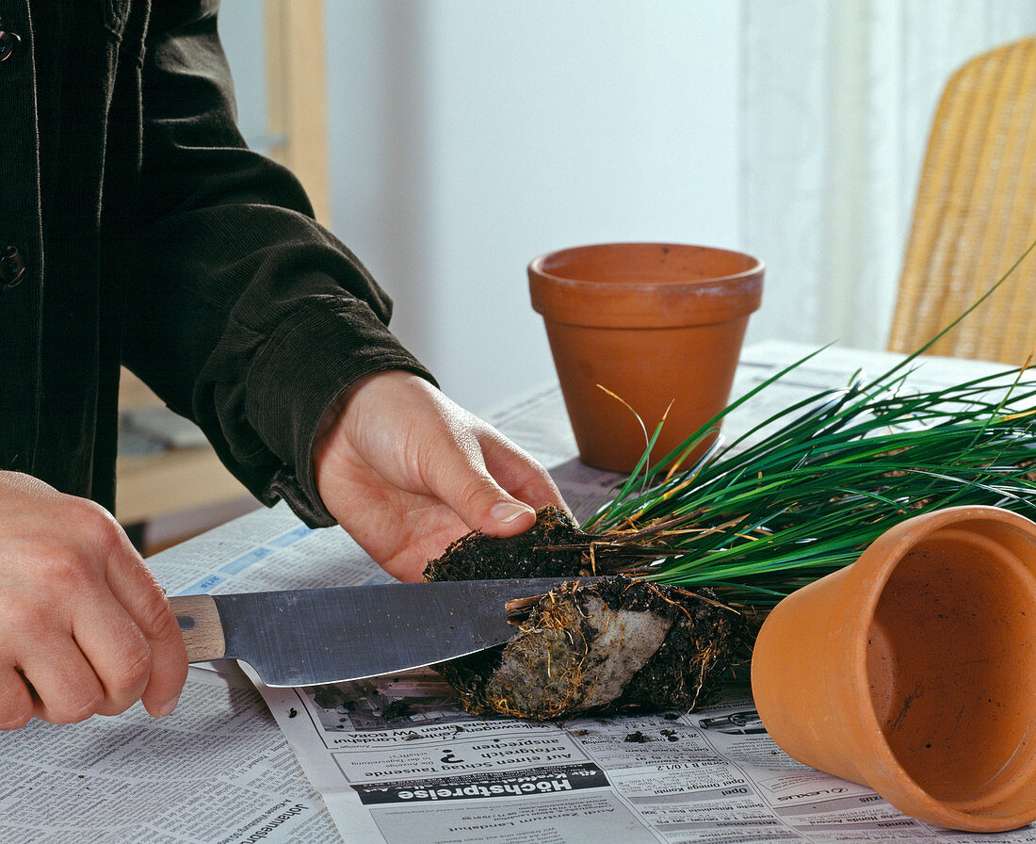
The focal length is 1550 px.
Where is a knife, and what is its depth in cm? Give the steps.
Pixel: (352, 627)
Opposite edges: (185, 640), (591, 578)
Span in pixels = √((591 − 185)² + (640 − 578)²) = 411 px
Physical span ≈ 17.6 cm
Distance = focal length × physical span ÷ span in pixels = 1550 × 17.6 ÷ 411 = 66.4 cm
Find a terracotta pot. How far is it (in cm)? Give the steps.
Pixel: (642, 339)
Opposite edges: (580, 457), (696, 248)
Span in pixels = √((696 − 580)² + (457 − 248)²) = 239 px
Physical span ≈ 14.7 cm
Distance = focal length × physical span ÷ span in pixels = 1550 × 14.7 ÷ 239 = 95.3 cm
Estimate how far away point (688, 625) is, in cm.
67.1
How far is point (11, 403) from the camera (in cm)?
78.2
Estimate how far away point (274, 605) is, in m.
0.66
